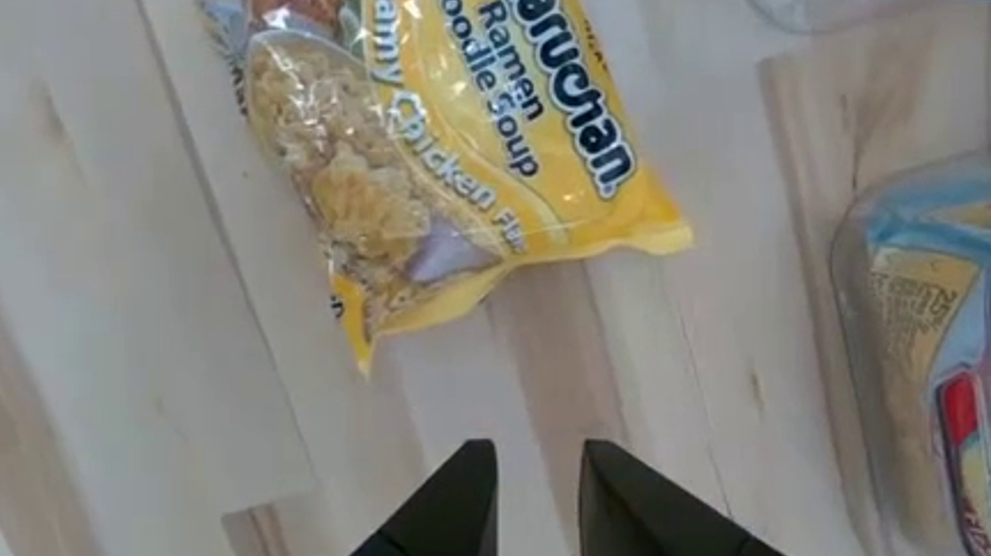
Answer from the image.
to reach the yellow packet near (426, 90) the gripper should move how much each direction in its frame
Tell me briefly. -> 2.4 centimeters to the left, 5.0 centimeters up and 14.9 centimeters forward.
